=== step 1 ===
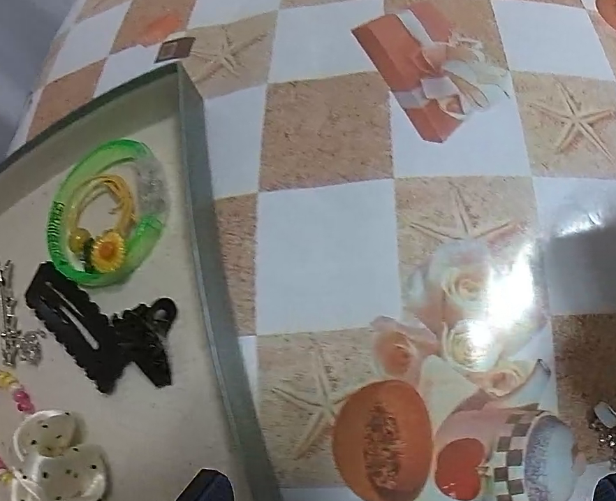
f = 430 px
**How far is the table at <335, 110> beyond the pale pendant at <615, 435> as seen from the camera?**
7.5 cm

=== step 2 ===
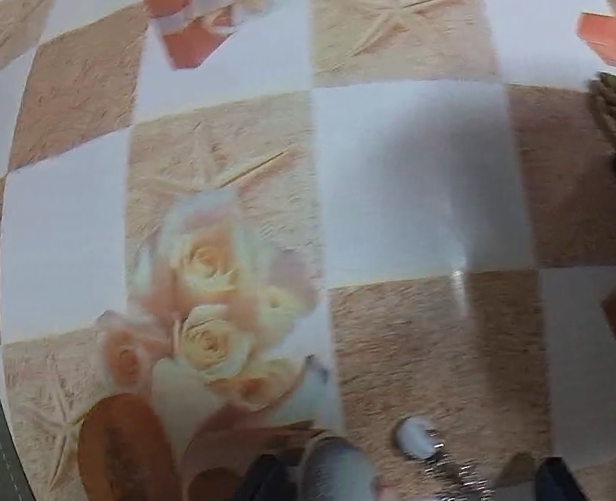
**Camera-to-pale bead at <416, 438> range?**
10.7 cm

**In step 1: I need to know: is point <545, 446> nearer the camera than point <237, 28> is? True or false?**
true

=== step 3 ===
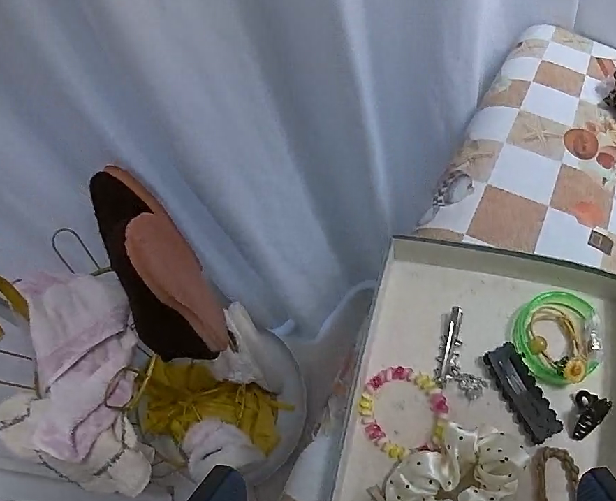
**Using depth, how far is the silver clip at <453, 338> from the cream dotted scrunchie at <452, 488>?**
11.7 cm

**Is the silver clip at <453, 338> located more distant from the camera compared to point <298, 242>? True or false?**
false

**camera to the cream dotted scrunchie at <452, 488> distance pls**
24.2 cm

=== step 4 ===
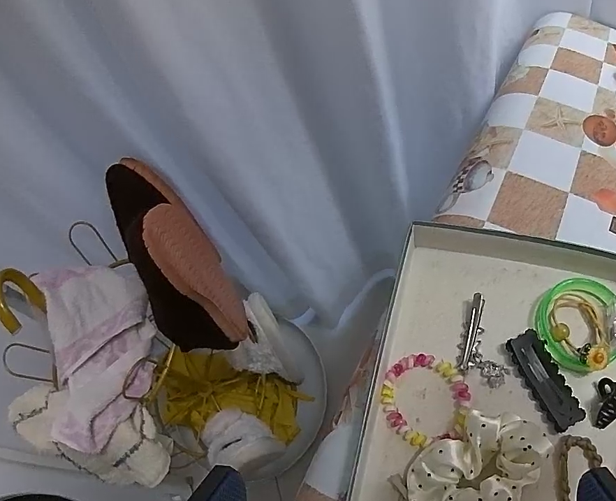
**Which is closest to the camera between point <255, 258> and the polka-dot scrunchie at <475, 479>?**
the polka-dot scrunchie at <475, 479>

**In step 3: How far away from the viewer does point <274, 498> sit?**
82.3 cm

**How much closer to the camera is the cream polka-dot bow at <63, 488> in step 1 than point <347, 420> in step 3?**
12.4 cm

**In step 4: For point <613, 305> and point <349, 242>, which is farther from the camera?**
point <349, 242>

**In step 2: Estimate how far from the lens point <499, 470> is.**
10.2 cm

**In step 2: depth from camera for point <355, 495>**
10.2 cm

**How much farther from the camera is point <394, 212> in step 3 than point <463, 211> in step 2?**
62.2 cm

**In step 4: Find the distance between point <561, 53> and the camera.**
46.6 cm

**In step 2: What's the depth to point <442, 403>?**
10.8 cm

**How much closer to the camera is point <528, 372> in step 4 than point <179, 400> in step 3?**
56.9 cm

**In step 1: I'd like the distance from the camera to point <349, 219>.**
19.2 cm

